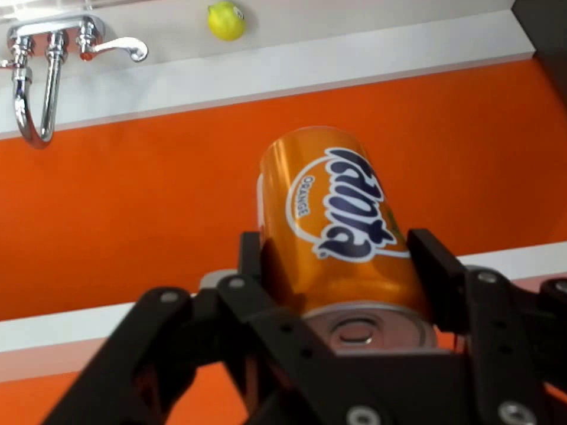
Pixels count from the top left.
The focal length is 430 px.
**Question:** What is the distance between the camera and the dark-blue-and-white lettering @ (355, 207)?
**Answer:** 153 millimeters.

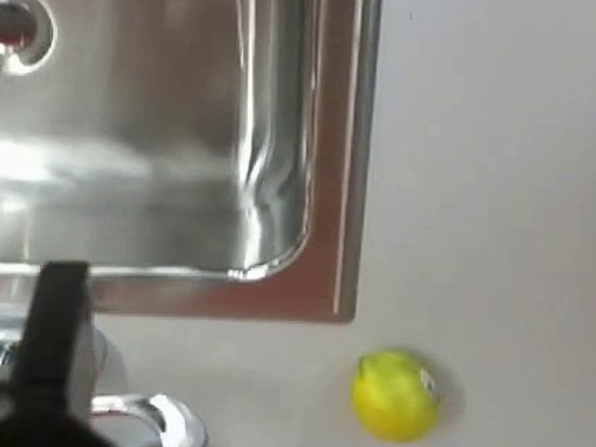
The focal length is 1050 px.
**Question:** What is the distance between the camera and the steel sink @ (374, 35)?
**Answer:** 575 millimeters.

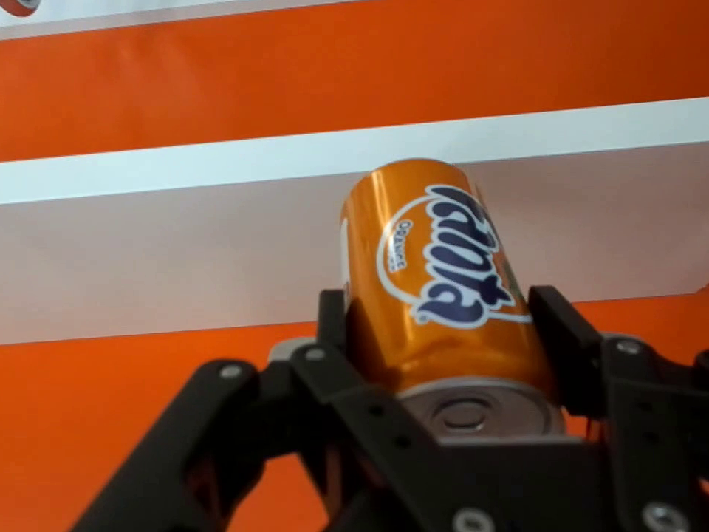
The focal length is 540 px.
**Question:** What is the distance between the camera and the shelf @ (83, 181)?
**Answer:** 263 millimeters.

